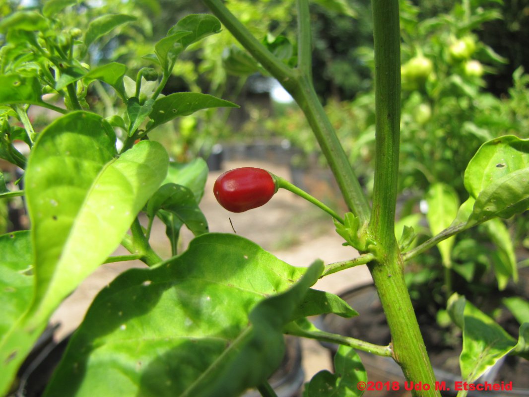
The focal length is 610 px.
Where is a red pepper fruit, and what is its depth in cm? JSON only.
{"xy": [244, 189], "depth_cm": 14.6}
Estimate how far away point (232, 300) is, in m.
0.132
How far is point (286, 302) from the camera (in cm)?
10.9
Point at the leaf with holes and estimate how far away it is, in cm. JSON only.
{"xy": [177, 209], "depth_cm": 16.3}
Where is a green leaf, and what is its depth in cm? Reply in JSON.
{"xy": [82, 200], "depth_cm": 11.5}
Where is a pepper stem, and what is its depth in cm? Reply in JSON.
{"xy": [304, 195], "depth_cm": 14.4}
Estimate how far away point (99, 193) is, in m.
0.117
